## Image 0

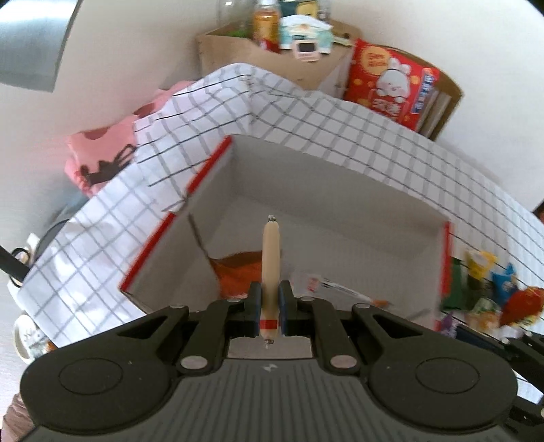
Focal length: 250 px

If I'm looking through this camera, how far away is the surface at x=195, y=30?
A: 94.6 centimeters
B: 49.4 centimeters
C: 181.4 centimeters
B
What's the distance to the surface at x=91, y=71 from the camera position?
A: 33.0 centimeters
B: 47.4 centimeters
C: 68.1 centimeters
A
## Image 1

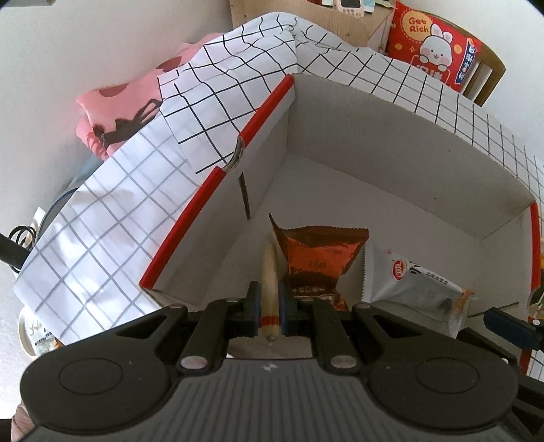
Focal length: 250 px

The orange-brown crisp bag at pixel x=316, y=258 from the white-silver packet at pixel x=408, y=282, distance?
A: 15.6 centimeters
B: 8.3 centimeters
B
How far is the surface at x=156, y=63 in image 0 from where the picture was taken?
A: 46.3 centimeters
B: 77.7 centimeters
A
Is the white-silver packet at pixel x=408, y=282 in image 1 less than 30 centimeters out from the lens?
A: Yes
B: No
A
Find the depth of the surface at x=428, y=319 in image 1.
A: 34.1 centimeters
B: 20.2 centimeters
B
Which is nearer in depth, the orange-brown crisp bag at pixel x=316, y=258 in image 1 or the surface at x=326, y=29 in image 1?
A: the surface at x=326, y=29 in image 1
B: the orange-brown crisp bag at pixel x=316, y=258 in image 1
B
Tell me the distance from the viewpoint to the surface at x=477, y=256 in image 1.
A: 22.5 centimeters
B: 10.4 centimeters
A
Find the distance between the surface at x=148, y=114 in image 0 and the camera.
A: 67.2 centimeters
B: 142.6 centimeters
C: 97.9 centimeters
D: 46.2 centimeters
D
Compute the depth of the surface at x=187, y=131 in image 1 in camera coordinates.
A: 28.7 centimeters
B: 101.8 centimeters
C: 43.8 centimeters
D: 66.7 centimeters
A
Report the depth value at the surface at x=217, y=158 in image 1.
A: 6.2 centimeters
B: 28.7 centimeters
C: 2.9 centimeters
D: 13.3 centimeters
B
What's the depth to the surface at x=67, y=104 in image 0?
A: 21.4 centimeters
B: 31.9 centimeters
B
